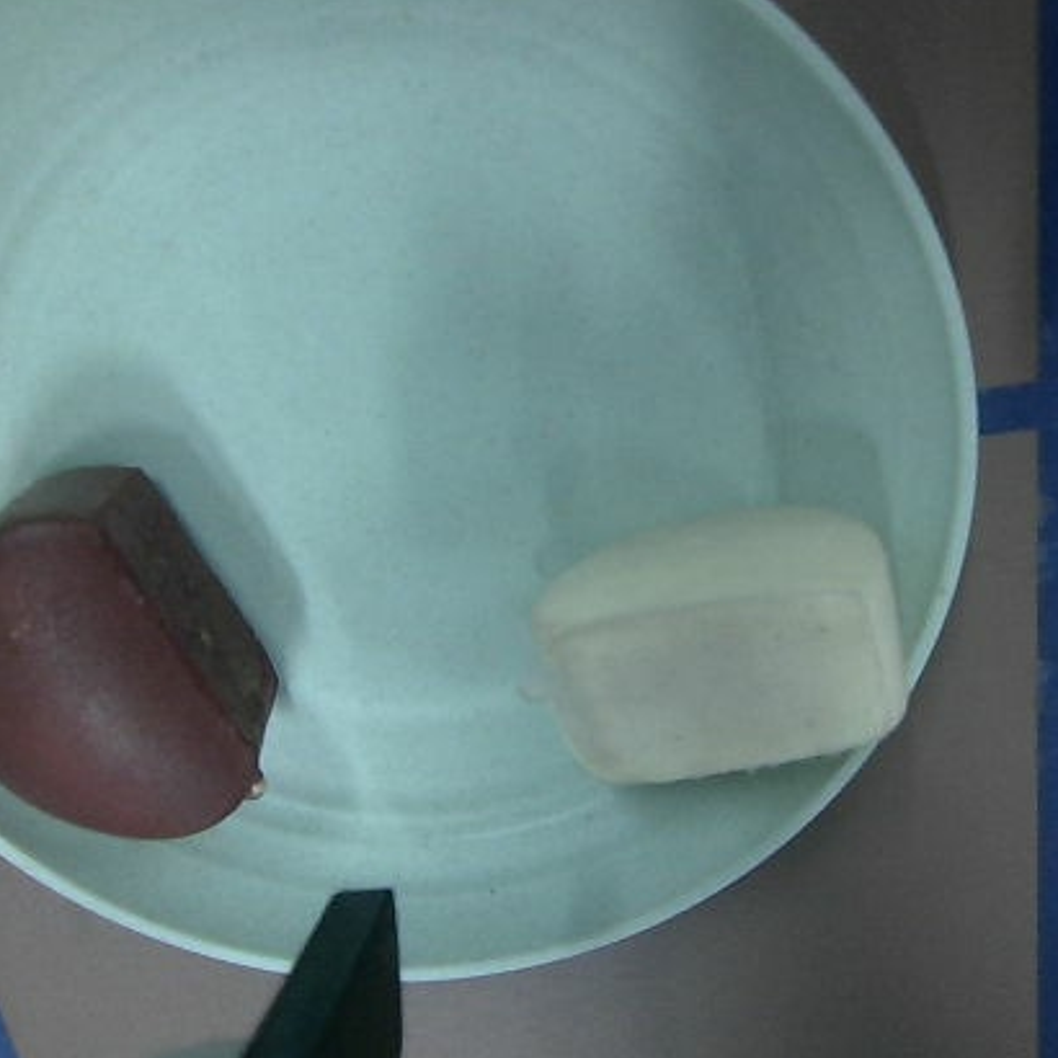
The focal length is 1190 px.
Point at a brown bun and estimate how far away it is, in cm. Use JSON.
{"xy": [101, 685], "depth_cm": 19.2}
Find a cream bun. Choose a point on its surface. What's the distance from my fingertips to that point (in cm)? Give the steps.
Where the fingertips would meet: pixel (754, 912), depth: about 16.0 cm
Cream bun: pixel (731, 641), depth: about 19.8 cm
Ahead = object depth - fingertip depth = 19.8 - 16.0 = 3.8 cm
Right of the fingertips: about -0.1 cm
Down from the fingertips: about -3.1 cm
Total distance = sqrt(ahead^2 + right^2 + down^2) = sqrt(3.8^2 + (-0.1)^2 + (-3.1)^2) = 4.9 cm
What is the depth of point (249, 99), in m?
0.198
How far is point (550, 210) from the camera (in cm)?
20.9
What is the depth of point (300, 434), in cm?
21.8
